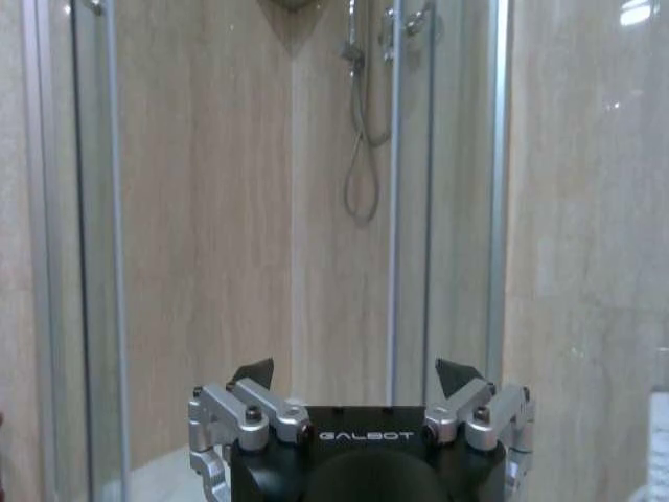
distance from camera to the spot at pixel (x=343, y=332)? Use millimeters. About 1290mm.
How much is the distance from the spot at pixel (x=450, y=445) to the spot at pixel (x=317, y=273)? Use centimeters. Around 125.0cm.
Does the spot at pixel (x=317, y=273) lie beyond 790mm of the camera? yes
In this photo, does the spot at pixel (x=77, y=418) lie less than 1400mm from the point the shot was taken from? yes
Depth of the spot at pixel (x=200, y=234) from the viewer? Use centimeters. It's roughly 119.5cm from the lens.
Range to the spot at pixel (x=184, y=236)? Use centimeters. It's about 115.2cm away.
